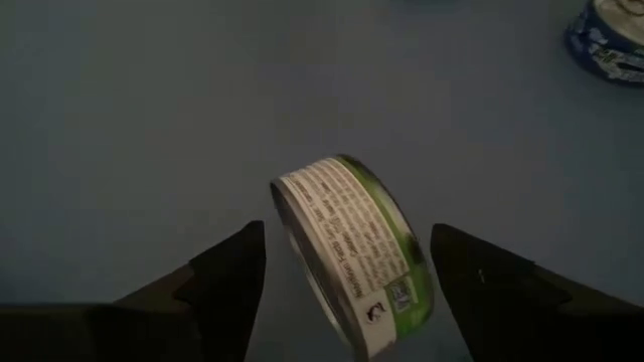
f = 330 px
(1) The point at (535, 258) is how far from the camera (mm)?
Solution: 191 mm
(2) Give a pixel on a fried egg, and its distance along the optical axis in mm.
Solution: Fried egg not visible
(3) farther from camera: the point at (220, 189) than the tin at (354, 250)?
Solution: Yes
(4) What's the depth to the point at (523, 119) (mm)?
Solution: 236 mm
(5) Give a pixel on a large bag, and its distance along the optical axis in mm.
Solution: No large bag visible
